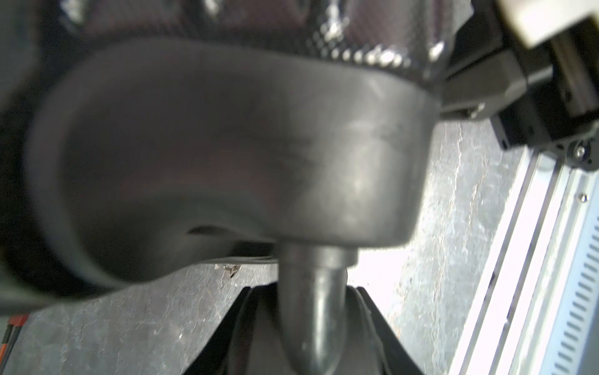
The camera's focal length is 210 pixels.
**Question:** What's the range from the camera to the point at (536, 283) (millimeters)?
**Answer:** 244

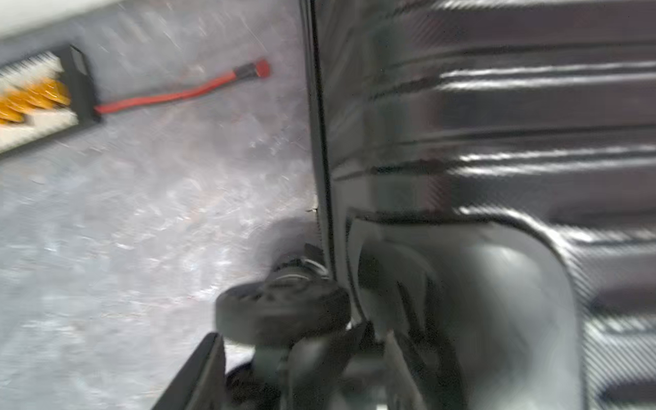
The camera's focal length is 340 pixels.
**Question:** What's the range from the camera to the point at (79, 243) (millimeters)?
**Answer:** 276

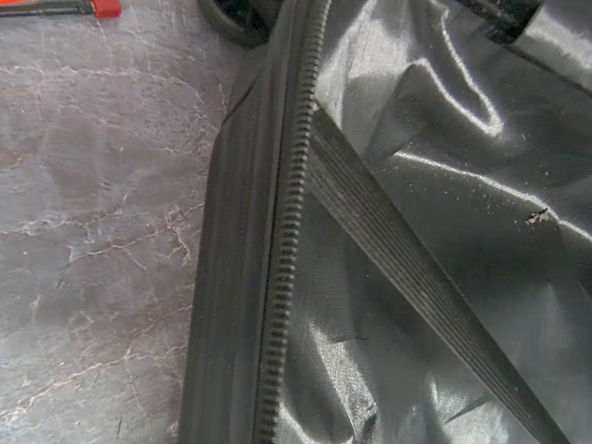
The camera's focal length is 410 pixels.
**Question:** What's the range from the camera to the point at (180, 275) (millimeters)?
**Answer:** 175

